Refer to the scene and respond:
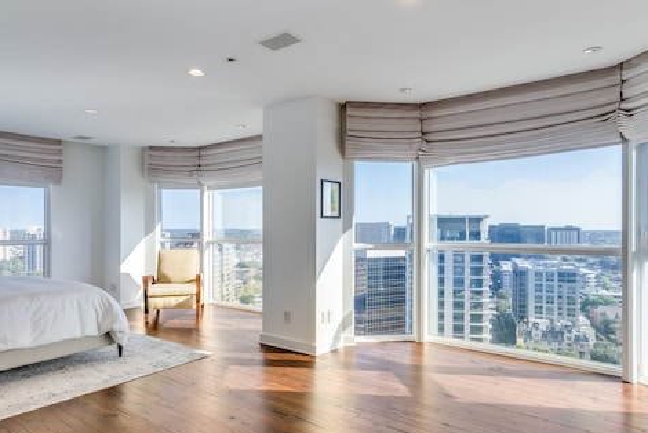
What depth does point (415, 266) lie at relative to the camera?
4.45 m

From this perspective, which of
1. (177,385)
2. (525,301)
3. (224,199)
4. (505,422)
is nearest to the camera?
(505,422)

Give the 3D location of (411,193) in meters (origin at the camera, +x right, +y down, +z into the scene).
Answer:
(0.91, -0.24, 4.50)

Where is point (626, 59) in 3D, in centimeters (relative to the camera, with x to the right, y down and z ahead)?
(221, -114, 314)

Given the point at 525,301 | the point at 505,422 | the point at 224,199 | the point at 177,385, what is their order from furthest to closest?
1. the point at 224,199
2. the point at 525,301
3. the point at 177,385
4. the point at 505,422

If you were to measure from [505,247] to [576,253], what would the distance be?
0.59 meters

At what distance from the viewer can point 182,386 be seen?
10.7 feet

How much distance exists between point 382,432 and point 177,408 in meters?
1.35

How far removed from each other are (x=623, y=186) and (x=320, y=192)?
248cm

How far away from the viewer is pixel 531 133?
12.2ft

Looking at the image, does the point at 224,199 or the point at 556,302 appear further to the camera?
the point at 224,199

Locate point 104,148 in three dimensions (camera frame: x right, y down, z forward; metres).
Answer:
(-3.32, -1.03, 6.57)

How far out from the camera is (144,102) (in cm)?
422

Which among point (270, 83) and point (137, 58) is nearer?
point (137, 58)

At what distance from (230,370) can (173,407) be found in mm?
763

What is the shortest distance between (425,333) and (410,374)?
1014 mm

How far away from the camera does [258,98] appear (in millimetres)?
4094

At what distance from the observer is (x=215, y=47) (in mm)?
2908

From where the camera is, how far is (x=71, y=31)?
2.66 meters

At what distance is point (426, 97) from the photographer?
161 inches

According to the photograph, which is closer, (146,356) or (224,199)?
(146,356)

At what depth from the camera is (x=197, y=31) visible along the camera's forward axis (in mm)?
2654

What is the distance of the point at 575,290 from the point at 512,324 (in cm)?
65
